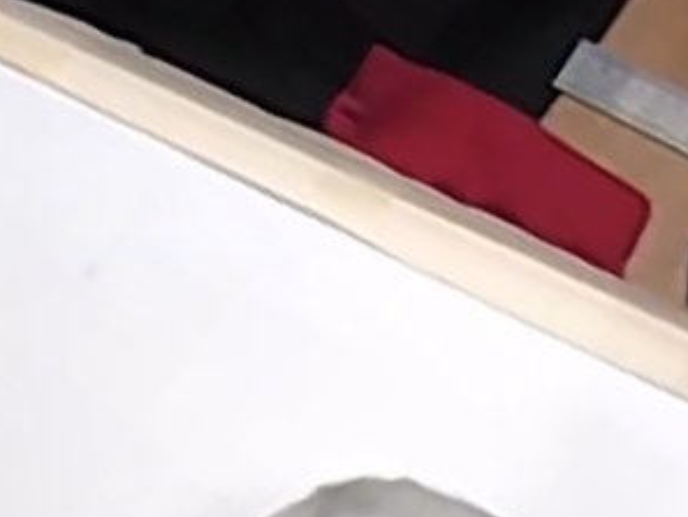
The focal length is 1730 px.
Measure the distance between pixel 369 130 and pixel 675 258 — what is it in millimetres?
153

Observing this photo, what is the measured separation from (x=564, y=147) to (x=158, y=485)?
0.895ft

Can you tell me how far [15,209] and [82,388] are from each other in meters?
0.07

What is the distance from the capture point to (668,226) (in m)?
0.79

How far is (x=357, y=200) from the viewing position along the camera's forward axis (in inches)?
25.57

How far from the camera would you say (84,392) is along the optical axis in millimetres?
651

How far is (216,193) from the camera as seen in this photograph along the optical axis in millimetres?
658

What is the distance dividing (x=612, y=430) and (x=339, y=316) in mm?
109

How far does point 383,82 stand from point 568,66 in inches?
3.74

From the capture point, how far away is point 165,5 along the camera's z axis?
2.669 feet

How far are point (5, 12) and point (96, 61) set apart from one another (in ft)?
0.15

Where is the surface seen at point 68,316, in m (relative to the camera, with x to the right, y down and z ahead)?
(-0.098, 0.021, 0.658)

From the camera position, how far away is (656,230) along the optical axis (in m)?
0.80

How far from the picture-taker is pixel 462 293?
24.75 inches

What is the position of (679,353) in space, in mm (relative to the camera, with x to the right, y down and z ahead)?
(119, 34, 609)

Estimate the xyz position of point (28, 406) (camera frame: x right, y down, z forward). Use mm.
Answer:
(-111, 53, 653)

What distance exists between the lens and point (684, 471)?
1.934 ft

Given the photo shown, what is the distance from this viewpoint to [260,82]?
2.735 feet
